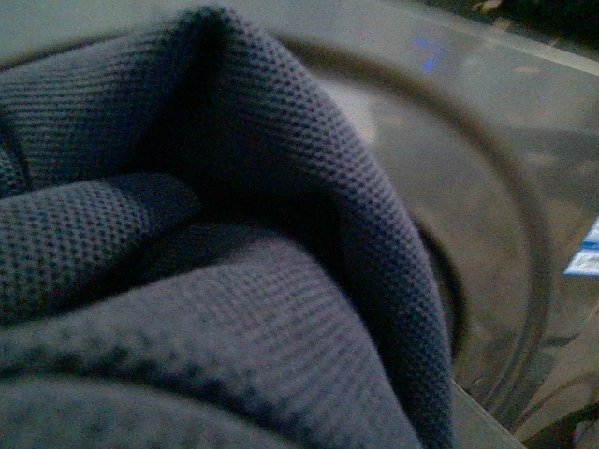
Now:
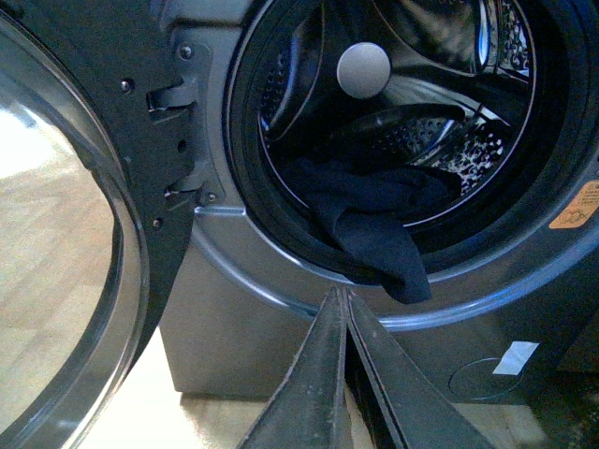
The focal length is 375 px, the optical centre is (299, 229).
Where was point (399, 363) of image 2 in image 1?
on the gripper
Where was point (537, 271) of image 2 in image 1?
out of view
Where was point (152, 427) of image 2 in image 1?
out of view
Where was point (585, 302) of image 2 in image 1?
out of view
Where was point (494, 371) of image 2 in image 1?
out of view
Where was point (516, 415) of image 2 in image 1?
out of view
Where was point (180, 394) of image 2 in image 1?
out of view
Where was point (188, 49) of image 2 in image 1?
out of view
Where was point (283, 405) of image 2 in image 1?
on the gripper
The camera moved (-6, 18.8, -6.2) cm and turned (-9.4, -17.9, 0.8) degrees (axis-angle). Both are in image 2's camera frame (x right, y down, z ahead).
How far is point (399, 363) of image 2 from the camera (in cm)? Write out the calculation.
Same point in image 1: it moves with the camera, so can't triangulate
Depth by eye ≈ 7.0 cm
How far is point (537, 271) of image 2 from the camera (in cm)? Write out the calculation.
Same point in image 1: out of view, so can't triangulate
Depth by eye ≈ 46.8 cm
